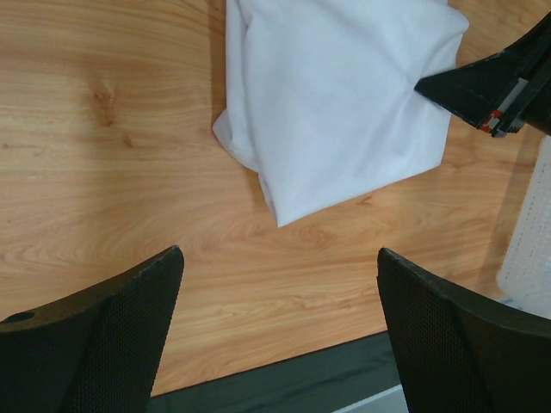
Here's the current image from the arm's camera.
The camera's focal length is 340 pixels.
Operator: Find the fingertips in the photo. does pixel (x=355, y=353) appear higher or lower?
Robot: Pixel (x=355, y=353) is lower in the photo.
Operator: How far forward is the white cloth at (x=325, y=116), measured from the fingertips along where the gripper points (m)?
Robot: The white cloth at (x=325, y=116) is 0.175 m ahead.
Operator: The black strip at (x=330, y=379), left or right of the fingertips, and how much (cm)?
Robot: 6.8 cm to the right, roughly.
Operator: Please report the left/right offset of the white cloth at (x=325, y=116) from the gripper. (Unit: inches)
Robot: About 1.6 in to the right, I think.
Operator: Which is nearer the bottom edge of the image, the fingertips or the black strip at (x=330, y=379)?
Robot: The black strip at (x=330, y=379) is nearer the bottom of the image than the fingertips.
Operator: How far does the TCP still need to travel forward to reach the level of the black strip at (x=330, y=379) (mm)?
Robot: 41 mm forward.
